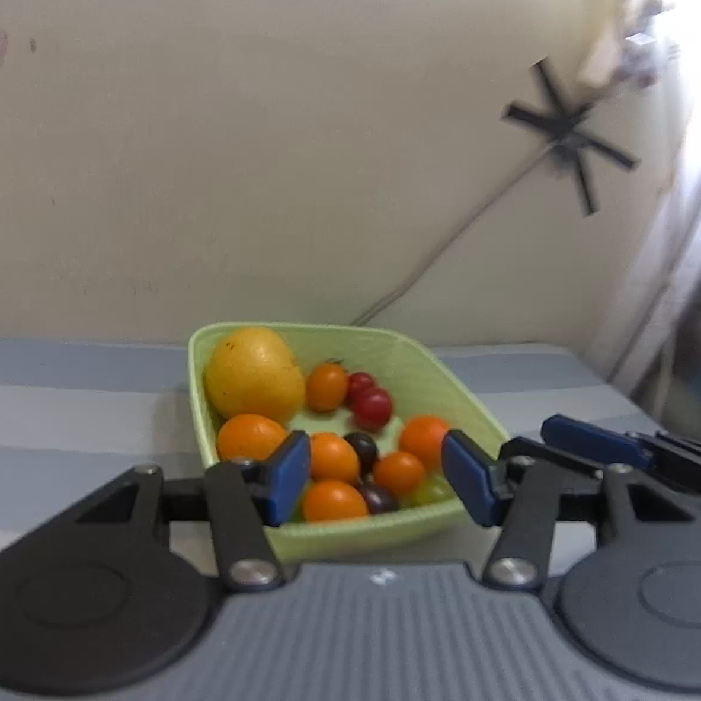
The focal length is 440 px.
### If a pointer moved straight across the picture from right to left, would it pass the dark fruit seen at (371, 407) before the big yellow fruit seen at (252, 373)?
yes

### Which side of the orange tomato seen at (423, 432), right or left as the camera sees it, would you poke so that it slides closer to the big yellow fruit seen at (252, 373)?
right

